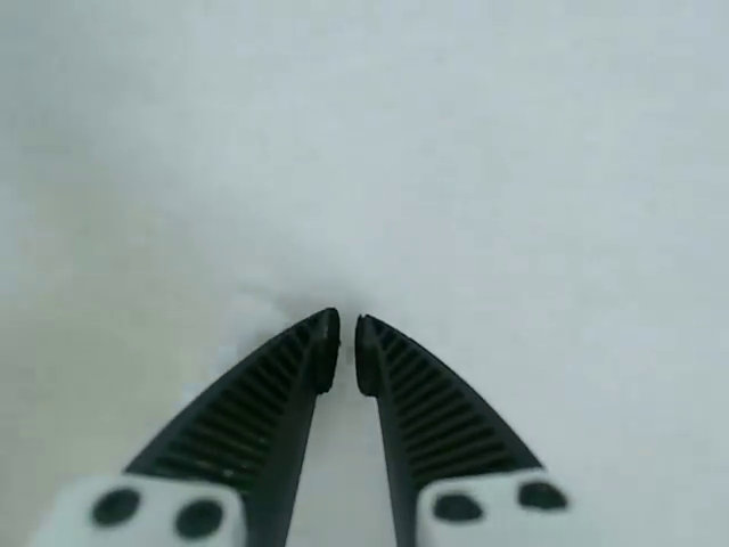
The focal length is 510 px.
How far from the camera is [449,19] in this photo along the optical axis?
0.402ft

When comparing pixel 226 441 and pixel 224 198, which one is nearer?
pixel 226 441

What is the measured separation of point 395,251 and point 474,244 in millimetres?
21

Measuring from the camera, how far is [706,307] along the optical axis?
144 mm

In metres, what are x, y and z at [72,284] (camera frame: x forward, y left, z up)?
(0.139, 0.082, -0.003)

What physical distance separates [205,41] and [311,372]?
0.266 ft

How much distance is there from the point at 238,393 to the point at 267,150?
2.41 inches

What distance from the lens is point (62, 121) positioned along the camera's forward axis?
129mm

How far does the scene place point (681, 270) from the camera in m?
0.141

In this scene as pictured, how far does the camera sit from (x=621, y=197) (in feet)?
0.443

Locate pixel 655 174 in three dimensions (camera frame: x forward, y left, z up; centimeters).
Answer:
(13.5, -7.3, 2.6)

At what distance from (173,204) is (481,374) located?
0.312 feet

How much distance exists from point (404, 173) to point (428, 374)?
2.05 inches

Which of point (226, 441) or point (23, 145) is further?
point (23, 145)

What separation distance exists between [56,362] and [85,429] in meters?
0.021

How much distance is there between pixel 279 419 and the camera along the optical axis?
9.6cm

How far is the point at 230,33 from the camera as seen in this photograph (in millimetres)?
121

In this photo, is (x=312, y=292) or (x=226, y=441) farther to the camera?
(x=312, y=292)

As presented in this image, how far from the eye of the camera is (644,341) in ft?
0.479

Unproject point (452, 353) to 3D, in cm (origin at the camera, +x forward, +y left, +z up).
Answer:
(14.3, -2.2, -2.2)

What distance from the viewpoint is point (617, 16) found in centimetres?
12.6
